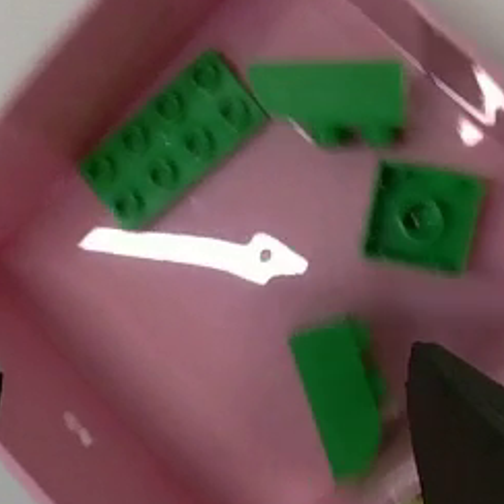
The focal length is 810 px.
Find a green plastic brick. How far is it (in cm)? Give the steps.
Pixel: (205, 116)
Edges: (142, 108), (201, 177)
Apparent size = sqrt((201 - 142)^2 + (177 - 108)^2) = 91 px
Real size: about 3.1 cm
Depth = focal length * real size / apparent size = 810 * 3.1 / 91 = 27.6 cm
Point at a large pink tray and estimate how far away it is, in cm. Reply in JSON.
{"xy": [155, 416], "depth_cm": 28.7}
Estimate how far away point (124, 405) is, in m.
0.288
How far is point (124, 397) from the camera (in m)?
0.288
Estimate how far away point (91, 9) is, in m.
0.218
